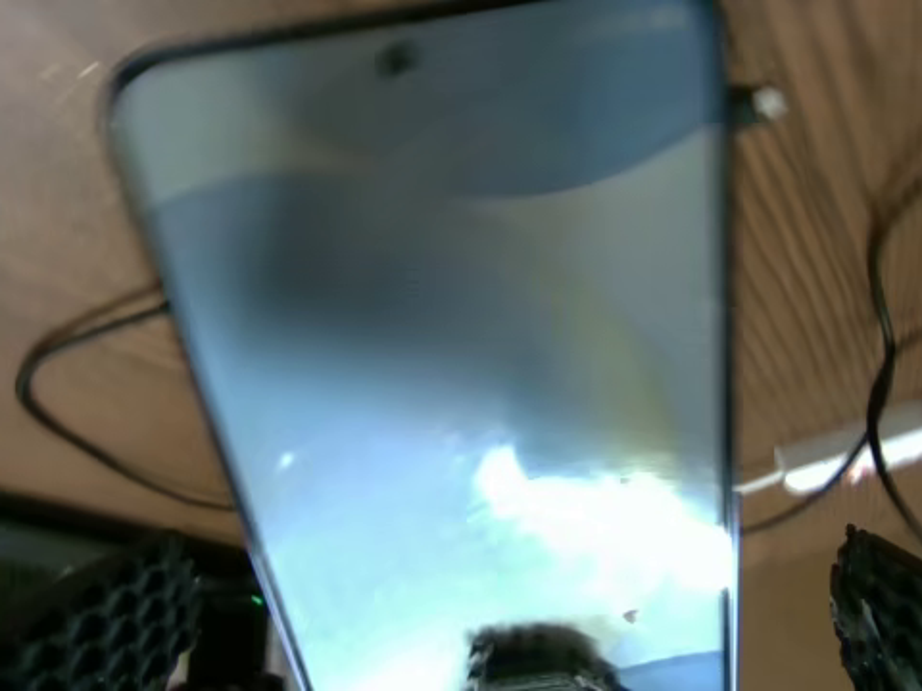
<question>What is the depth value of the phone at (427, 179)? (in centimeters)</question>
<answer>About 7.4 cm.</answer>
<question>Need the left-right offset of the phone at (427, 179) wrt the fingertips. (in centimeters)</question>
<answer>Left by 0.8 cm.</answer>
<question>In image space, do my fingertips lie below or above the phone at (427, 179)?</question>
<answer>Below.</answer>
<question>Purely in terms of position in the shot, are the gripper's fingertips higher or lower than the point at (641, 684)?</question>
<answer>Higher.</answer>
